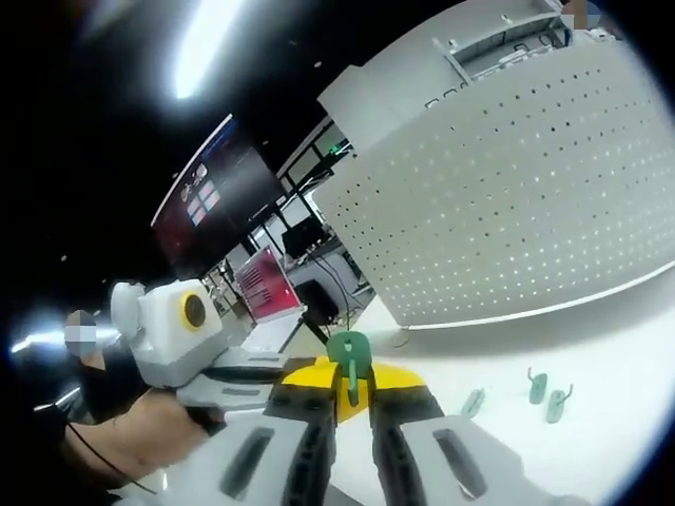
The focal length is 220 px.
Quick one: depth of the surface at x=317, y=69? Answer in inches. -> 76.5 inches
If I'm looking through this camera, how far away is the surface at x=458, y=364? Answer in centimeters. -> 32.6 centimeters
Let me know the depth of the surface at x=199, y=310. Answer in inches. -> 5.1 inches
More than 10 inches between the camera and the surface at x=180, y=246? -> yes
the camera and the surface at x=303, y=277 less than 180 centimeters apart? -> no
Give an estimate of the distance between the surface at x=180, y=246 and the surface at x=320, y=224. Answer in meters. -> 2.545 meters
